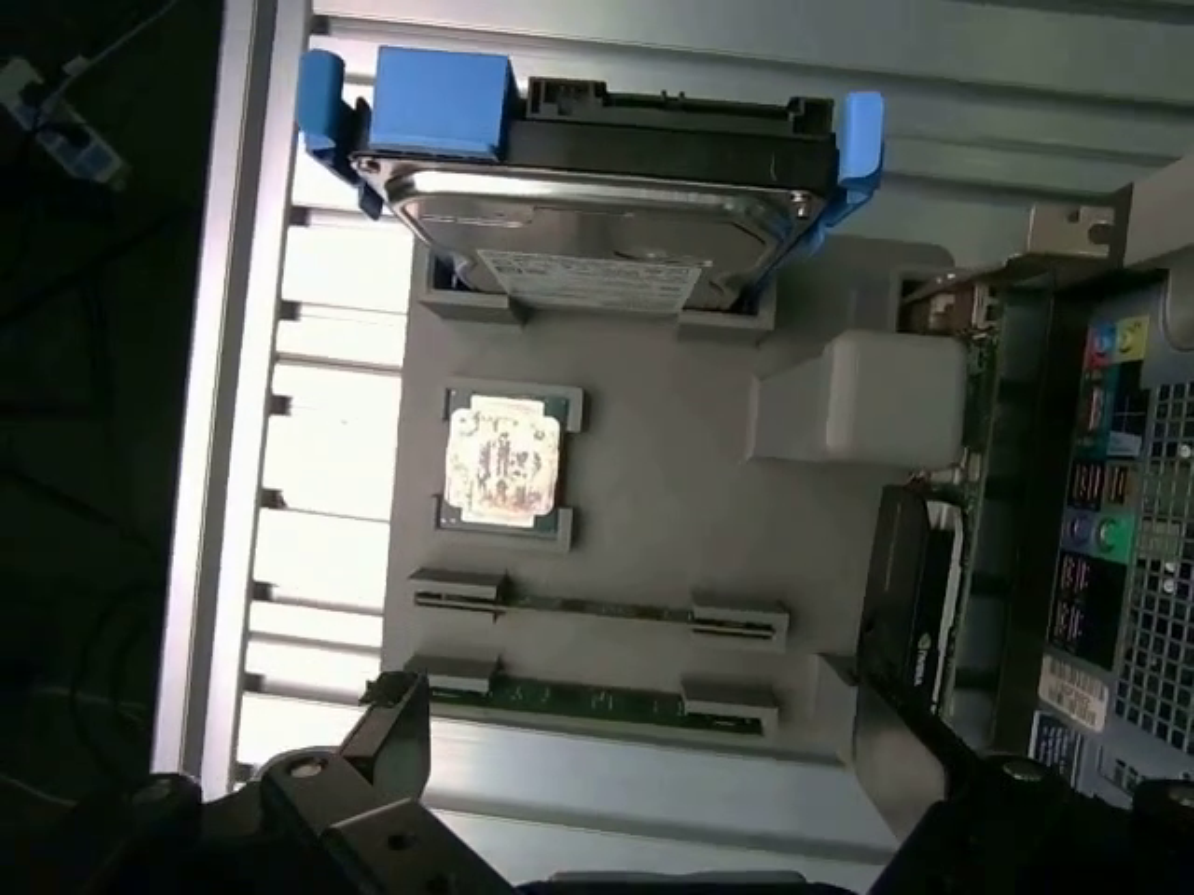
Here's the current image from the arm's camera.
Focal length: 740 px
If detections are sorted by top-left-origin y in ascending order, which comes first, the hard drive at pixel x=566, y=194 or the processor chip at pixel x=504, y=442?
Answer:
The hard drive
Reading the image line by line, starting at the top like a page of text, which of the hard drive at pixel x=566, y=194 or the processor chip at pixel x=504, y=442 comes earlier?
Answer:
The hard drive
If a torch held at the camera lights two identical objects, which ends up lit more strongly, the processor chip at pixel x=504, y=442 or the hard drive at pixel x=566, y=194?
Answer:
The hard drive
